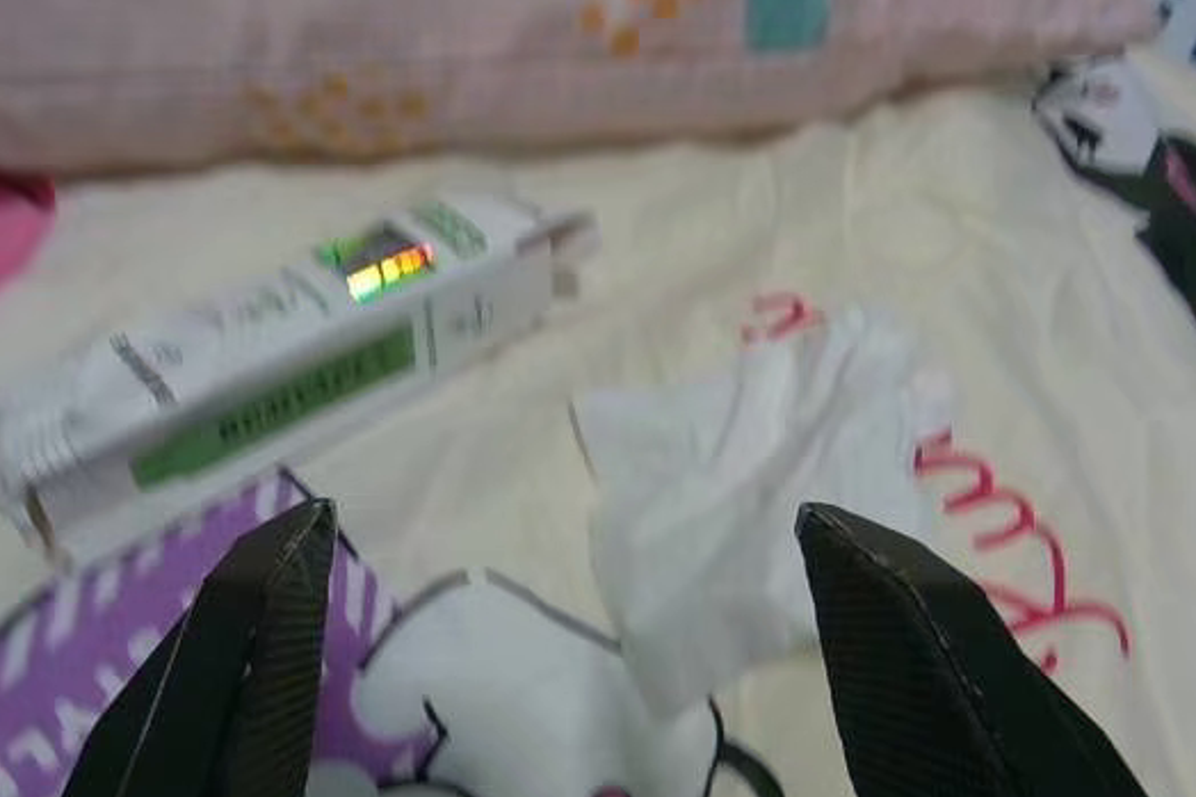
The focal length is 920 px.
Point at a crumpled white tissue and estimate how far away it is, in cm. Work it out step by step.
Pixel: (747, 492)
Edge pixels: (592, 567), (911, 463)
Size in pixels = √((911 - 592)² + (567 - 463)²) = 336 px
Real size ≈ 8.2 cm
Distance = focal length × real size / size in pixels = 920 × 8.2 / 336 = 22.5 cm
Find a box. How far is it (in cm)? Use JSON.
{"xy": [291, 361], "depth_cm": 21.4}
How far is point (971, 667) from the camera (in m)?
0.08
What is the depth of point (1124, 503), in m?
0.28
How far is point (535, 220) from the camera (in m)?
0.25
